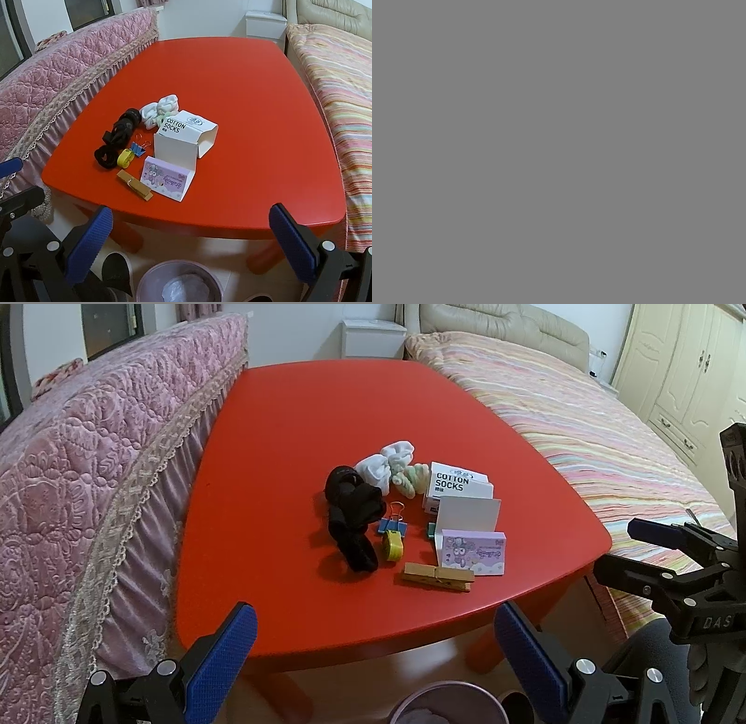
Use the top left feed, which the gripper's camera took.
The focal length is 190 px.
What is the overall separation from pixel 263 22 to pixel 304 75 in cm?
88.5

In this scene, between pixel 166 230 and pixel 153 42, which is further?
pixel 153 42

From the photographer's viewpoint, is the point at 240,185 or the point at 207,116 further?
the point at 207,116

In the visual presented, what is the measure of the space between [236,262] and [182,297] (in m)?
0.223

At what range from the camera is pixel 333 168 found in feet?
0.715

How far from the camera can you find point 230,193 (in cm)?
22.4

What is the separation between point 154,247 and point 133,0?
201.0cm

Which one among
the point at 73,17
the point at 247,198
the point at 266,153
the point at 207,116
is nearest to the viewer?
the point at 247,198

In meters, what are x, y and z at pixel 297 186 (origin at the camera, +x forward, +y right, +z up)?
(0.213, 0.146, -0.046)

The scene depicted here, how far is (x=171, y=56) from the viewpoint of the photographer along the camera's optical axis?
56.6 centimetres

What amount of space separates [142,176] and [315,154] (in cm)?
26.0

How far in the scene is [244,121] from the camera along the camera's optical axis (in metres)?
0.307

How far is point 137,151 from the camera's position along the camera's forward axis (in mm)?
285

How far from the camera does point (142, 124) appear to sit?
33.7 cm

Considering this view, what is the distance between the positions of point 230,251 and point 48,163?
0.612 m

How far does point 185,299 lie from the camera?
0.466 meters

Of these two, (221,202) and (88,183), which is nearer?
(221,202)

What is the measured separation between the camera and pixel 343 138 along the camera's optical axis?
1.127 ft

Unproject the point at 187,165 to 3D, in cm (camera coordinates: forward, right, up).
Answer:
(24.1, 0.2, -1.8)

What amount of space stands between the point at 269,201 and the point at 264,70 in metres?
0.368

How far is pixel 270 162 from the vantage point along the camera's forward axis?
244 millimetres

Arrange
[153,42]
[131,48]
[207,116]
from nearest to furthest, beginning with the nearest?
[207,116], [131,48], [153,42]

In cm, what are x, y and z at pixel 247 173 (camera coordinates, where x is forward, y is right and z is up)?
(24.0, 8.2, -3.0)
